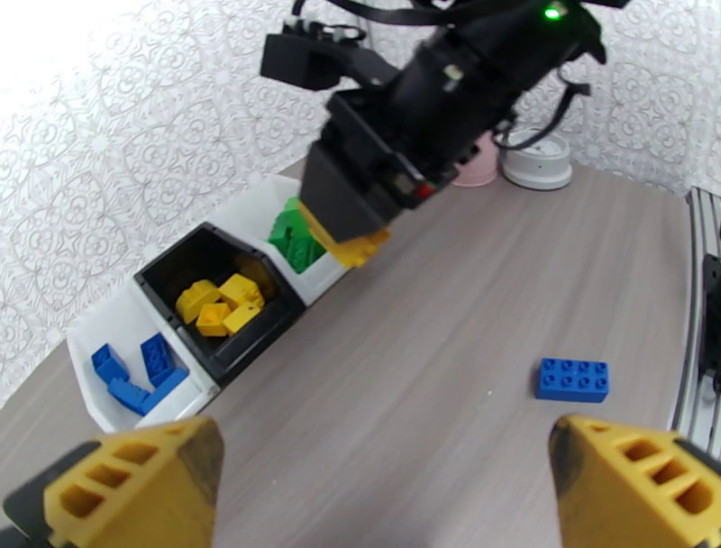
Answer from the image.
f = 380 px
<question>A time-of-flight sensor at the camera times light round trips. Which gives the shorter round trip: the yellow lego at x=239, y=289 or the blue brick at x=564, y=379?</question>
<answer>the blue brick</answer>
<question>If something struck the black bin at x=208, y=253 on its left as seen in the photo, would the black bin at x=208, y=253 move toward the middle or the edge of the frame?</question>
<answer>the middle</answer>
<question>With y measured downward from the top of the image, whose center has the higher y number, the blue brick at x=564, y=379 or the yellow lego at x=239, y=289?</question>
<answer>the blue brick</answer>
<question>After a left-right flip of the image, is the yellow brick at x=208, y=324 to the left or right of the blue brick at x=564, y=379?</question>
<answer>right</answer>
